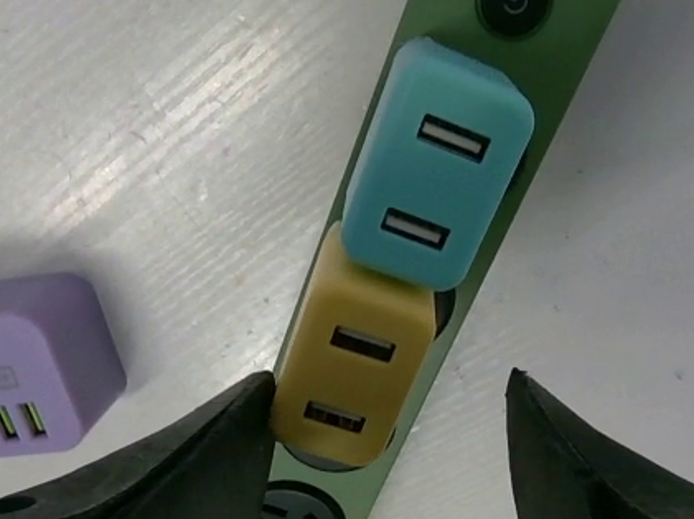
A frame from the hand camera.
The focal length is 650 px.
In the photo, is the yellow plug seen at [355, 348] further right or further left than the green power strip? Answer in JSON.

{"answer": "left"}

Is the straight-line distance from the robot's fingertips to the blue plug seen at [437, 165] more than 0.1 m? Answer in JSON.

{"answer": false}

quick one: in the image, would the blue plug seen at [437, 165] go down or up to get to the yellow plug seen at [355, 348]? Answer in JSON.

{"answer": "down"}

